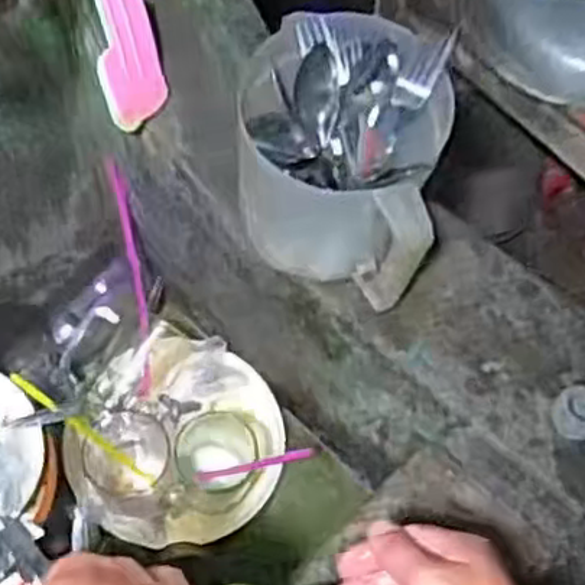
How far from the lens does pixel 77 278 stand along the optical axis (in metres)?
0.979

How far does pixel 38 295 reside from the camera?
0.960 m

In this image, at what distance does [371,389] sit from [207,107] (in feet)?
0.881

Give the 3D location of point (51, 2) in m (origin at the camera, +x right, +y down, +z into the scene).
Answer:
(-0.189, -0.222, 0.743)

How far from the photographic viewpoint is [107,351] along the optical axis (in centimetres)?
92.1

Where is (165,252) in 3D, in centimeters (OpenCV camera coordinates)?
(-12.5, -3.8, 90.9)

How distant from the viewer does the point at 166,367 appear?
3.146 feet

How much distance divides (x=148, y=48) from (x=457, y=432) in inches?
14.73

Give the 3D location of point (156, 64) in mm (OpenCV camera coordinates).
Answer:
(-106, -171, 731)

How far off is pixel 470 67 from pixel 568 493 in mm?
785

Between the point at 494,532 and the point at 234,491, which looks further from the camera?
the point at 234,491

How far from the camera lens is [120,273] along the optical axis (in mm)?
937

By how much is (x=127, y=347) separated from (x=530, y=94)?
0.620 meters

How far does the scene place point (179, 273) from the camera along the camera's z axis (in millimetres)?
919

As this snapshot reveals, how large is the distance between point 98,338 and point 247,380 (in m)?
0.162

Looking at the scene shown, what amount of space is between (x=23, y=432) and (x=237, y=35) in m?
0.375

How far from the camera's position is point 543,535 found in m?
0.711

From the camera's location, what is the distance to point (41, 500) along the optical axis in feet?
2.487

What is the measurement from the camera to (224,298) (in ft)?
2.879
